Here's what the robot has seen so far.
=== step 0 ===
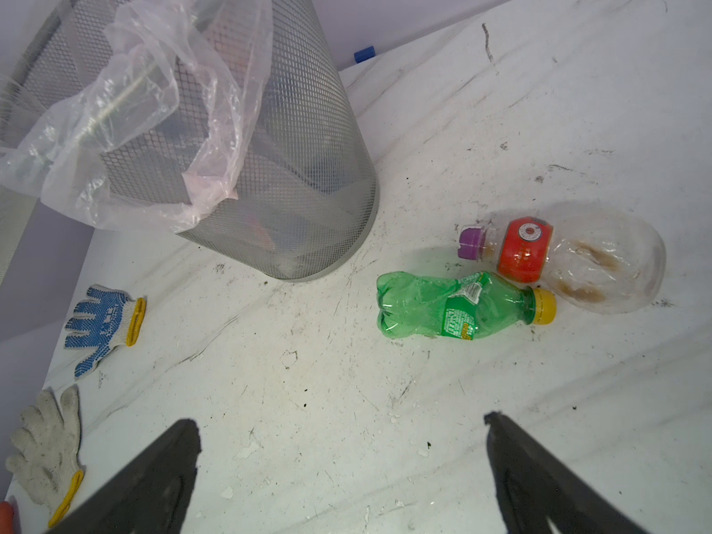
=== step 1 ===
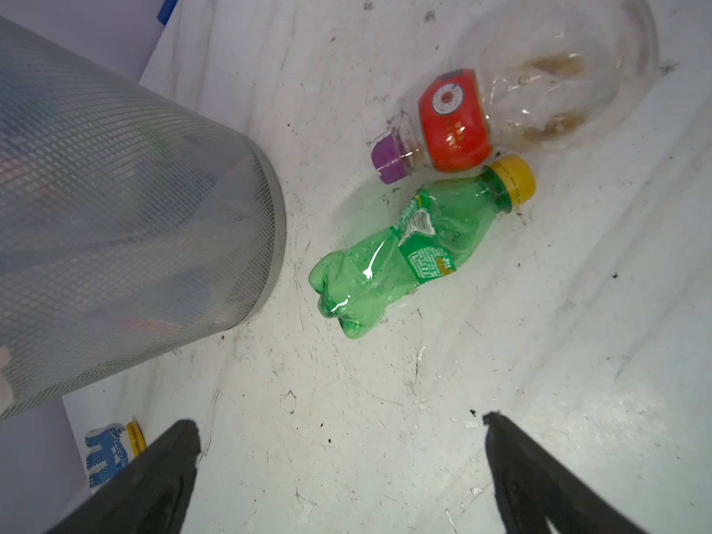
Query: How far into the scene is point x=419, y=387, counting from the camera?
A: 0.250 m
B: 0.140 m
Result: A
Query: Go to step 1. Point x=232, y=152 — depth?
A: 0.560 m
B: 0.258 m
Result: B
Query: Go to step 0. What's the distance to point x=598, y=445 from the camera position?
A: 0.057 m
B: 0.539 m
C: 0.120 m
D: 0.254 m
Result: D
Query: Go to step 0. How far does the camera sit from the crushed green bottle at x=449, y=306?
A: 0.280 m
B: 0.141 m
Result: A
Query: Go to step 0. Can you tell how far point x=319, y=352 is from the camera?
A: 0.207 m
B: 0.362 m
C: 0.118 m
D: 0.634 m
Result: B
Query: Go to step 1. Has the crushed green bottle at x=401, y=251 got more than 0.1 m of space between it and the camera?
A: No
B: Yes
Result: B
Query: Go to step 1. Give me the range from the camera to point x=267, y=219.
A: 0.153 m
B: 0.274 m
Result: B
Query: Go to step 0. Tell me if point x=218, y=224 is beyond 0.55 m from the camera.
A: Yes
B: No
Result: B
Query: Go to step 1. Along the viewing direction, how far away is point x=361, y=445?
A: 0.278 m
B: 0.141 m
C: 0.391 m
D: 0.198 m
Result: A
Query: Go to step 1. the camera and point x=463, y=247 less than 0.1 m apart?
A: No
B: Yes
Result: A
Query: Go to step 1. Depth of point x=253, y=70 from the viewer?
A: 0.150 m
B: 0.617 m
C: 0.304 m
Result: C
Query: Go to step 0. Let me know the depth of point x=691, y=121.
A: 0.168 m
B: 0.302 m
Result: B
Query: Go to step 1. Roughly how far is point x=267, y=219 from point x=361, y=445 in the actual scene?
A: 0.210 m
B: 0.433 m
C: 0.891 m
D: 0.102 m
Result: A
